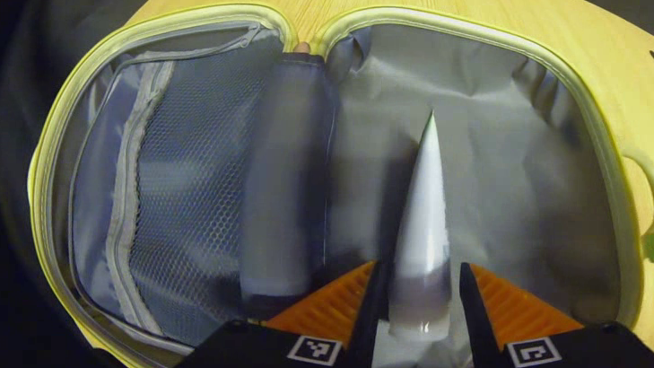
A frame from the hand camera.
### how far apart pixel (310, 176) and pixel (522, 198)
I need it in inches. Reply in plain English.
The Euclidean distance from pixel (310, 176) to pixel (522, 198) measures 6.3 in.

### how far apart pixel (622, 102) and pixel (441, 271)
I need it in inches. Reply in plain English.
The Euclidean distance from pixel (622, 102) to pixel (441, 271) measures 15.5 in.

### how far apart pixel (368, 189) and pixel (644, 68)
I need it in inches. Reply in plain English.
The Euclidean distance from pixel (368, 189) to pixel (644, 68) measures 23.0 in.

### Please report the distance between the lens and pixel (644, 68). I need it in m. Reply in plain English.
The depth of pixel (644, 68) is 0.233 m.

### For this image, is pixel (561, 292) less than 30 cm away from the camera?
Yes

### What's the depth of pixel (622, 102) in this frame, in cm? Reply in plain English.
The camera is separated from pixel (622, 102) by 22.1 cm.

